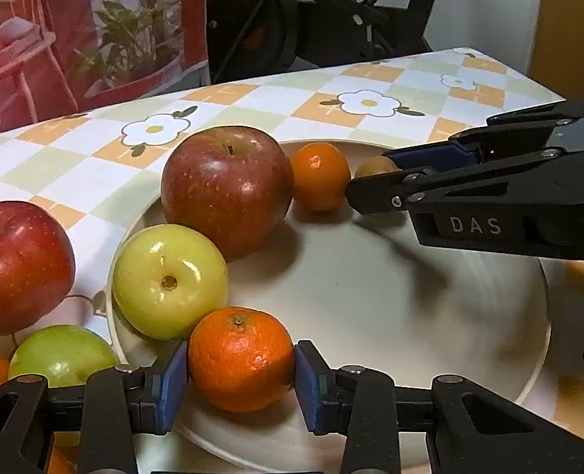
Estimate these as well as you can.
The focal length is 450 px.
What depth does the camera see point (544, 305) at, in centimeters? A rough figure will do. 17 centimeters or so.
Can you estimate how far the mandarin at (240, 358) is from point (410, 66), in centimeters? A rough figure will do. That's roughly 41 centimeters.
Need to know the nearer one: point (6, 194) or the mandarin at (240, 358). The nearer one is the mandarin at (240, 358).
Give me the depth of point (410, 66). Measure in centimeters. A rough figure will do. Somewhere near 45 centimeters.
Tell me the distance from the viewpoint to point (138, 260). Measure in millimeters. 160 millimeters, roughly.
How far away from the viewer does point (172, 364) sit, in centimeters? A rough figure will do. It's 12 centimeters away.
